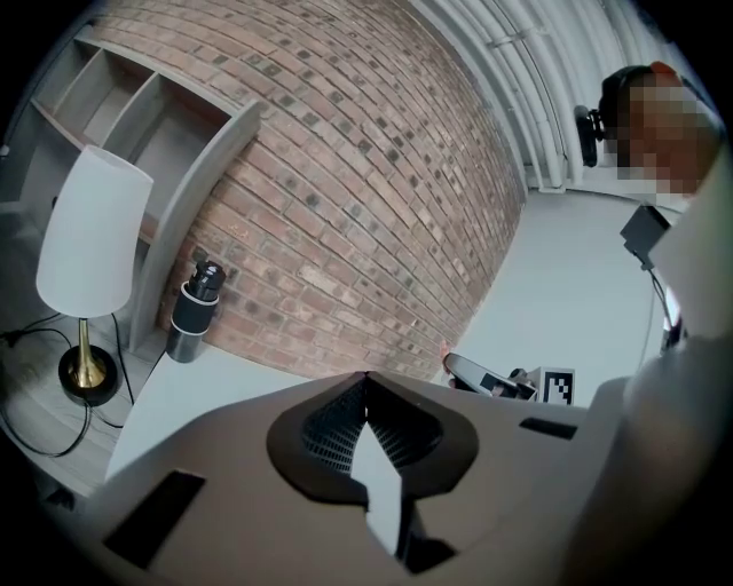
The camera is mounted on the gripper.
dist the point at (489, 326) to the point at (460, 256)?
1) 119.9 centimetres 2) 26.1 centimetres 3) 12.2 centimetres 4) 55.9 centimetres
Answer: 4)
dist the point at (452, 359) to the point at (499, 214)?
1) 196.0 centimetres 2) 66.2 centimetres 3) 113.9 centimetres 4) 337.2 centimetres
Answer: 3)
dist the point at (378, 222) to the point at (367, 160)?
1) 74.4 centimetres 2) 19.9 centimetres 3) 38.4 centimetres
Answer: 2)
Say the depth of the point at (452, 359).
1) 44.8 centimetres 2) 22.2 centimetres 3) 182.1 centimetres 4) 90.3 centimetres
Answer: 2)
